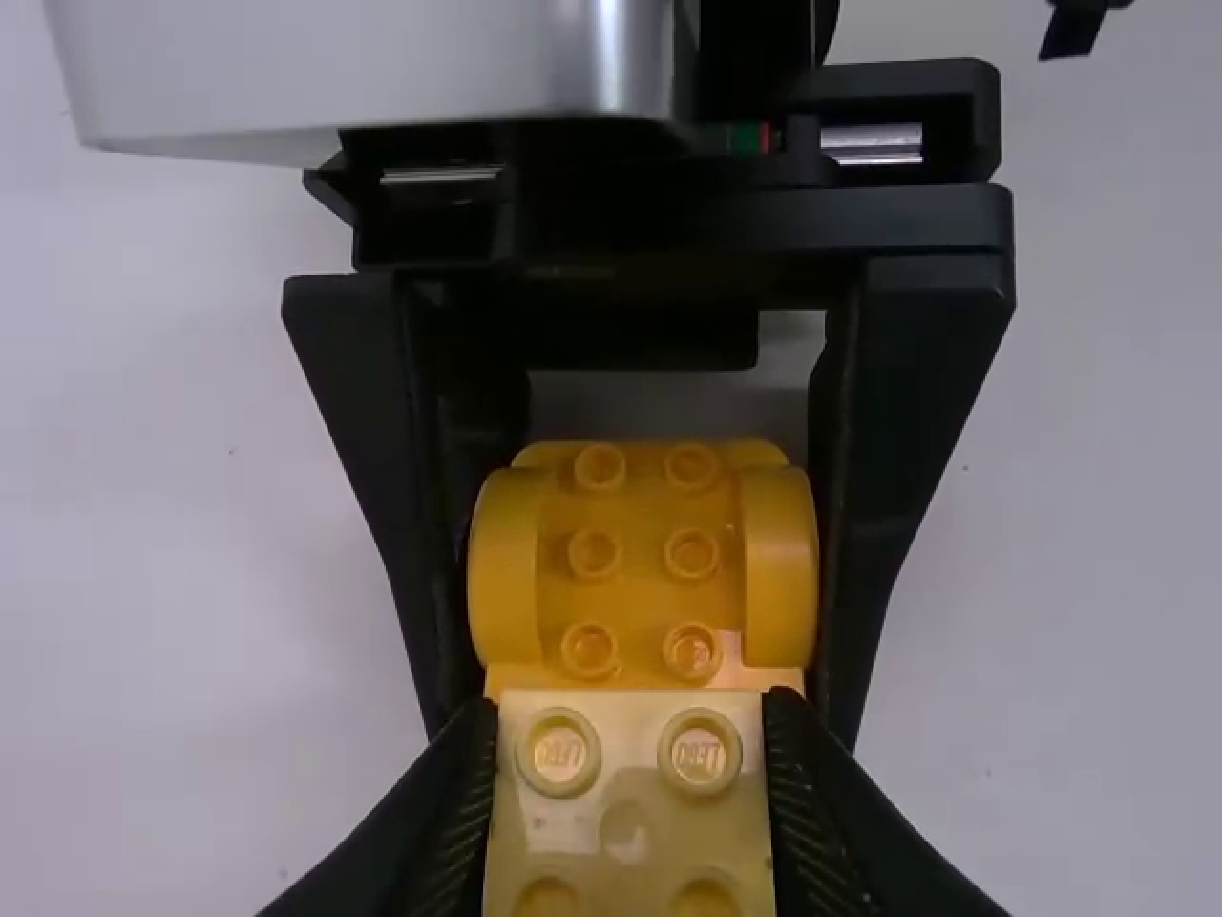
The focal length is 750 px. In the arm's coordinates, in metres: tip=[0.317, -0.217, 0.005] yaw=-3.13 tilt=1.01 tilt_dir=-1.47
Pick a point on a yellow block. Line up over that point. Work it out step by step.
Yellow block: pixel (631, 803)
Going straight down, the gripper lands at: (631, 736)
Offset right in the picture ~ 0.000 m
Offset up in the picture ~ -0.008 m
Picture right, in the arm's axes = (cos(yaw), sin(yaw)) = (cos(-3.13), sin(-3.13)) = (-1.000, -0.012)
Picture up, in the arm's axes = (-sin(yaw), cos(yaw)) = (0.012, -1.000)
Move = offset right * picture right + offset up * picture up = 0.000 * (-1.000, -0.012) + (-0.008) * (0.012, -1.000) = (0.000, 0.008) m
New position = tip + move = (0.317, -0.217) + (0.000, 0.008) = (0.317, -0.209) m
Distance to move = sqrt(0.000**2 + 0.008**2) = 0.008 m
Already lined up (within 0.02 m)? 0.008 < 0.02, so yes
